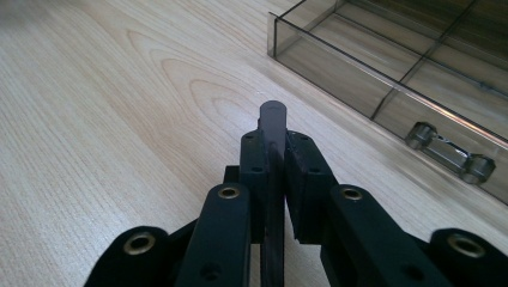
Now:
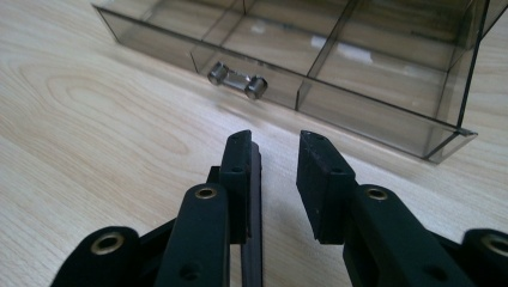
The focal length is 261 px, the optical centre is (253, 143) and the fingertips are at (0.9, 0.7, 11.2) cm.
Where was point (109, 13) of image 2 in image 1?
[288, 27]
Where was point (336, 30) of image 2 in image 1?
out of view
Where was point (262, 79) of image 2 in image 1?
[490, 161]
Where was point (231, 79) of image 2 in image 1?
[437, 147]
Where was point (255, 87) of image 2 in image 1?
[482, 172]
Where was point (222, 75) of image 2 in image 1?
[428, 140]
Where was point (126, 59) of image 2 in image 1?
[280, 78]
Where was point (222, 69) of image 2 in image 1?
[429, 133]
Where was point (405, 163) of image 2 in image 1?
out of view
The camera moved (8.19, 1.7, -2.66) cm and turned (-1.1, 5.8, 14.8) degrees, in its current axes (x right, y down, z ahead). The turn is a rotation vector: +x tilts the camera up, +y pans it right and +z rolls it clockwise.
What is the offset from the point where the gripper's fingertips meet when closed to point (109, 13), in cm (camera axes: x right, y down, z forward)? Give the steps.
In image 1: (288, 27)
Lens distortion: small
Without the rotation = (288, 27) rotated by (1.1, -5.8, -14.8) degrees = (230, 20)
Parallax in x = 230 - 109 = 121 px
Pixels from centre = 230 - 253 = -23 px
Depth = (focal length * move right - pixels from centre * move ahead) / parallax = (261 * 8.19 - (-23) * (-2.66)) / 121 = (2137.59 - 61.18) / 121 = 2076.41 / 121 = 17.2 cm
Right of the camera = (x - centre x) * depth / focal length = (109 - 253) * 17.2 / 261 = -9.5 cm
Down from the camera = (y - centre y) * depth / focal length = (13 - 143) * 17.2 / 261 = -8.6 cm
From the fingertips = (right, down, depth) - fingertips = (-9.5, -8.6, 17.2) - (0.9, 0.7, 11.2) = (-10.4, -9.3, 6.0) cm
Between the fingers? no
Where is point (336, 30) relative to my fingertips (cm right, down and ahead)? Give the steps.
In image 1: out of view, so can't triangulate
Depth by eye ~ 17.4 cm
Right of the camera = (x - centre x) * depth / focal length = (336 - 253) * 17.4 / 261 = 5.5 cm
Down from the camera = (y - centre y) * depth / focal length = (30 - 143) * 17.4 / 261 = -7.5 cm
From the fingertips = (right, down, depth) - fingertips = (5.5, -7.5, 17.4) - (0.9, 0.7, 11.2) = (4.6, -8.2, 6.2) cm
Between the fingers? no
